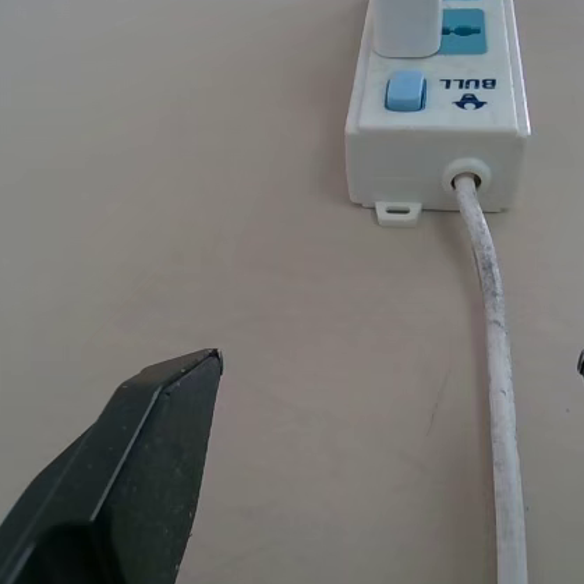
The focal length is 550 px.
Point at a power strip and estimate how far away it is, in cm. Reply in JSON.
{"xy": [439, 116], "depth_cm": 16.7}
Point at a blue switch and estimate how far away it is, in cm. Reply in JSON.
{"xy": [406, 91], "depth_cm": 16.9}
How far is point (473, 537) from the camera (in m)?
0.134
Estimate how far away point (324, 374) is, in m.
0.160
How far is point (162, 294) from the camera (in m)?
0.180
